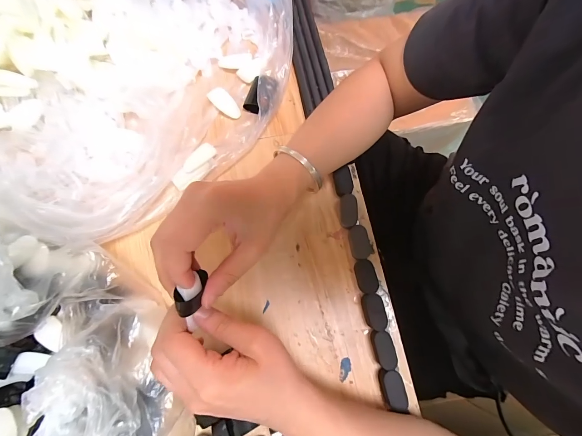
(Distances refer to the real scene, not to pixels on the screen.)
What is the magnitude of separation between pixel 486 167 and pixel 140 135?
371 mm

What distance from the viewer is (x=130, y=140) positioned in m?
0.342

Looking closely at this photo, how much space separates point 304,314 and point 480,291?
0.594 ft

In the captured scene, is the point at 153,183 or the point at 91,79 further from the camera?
the point at 91,79

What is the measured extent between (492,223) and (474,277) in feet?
0.221

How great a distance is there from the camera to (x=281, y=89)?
352 mm

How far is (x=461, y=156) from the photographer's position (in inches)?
10.16

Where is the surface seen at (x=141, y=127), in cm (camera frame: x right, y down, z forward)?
(-18.2, -11.1, 34.4)

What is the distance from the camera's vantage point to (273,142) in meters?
0.355

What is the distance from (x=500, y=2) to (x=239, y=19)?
1.086ft

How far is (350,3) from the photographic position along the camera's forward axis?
1168 mm

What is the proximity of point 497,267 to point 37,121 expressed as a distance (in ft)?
1.742

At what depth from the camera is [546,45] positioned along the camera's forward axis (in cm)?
17.2

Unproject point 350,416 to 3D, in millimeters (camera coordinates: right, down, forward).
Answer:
(46, 153, 217)

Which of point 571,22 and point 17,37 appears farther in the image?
point 17,37

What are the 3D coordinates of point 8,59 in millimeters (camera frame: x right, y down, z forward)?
(-330, -186, 330)

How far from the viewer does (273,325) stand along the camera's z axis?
1.007 ft

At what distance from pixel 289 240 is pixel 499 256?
0.204 m

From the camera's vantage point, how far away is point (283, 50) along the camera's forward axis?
0.354 m

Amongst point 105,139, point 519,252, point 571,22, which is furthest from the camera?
point 105,139

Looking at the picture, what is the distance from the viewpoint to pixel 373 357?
0.299 meters

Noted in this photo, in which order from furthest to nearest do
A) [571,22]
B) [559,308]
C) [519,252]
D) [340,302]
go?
[340,302], [519,252], [559,308], [571,22]

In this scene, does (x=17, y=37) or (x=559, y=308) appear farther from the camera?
(x=17, y=37)
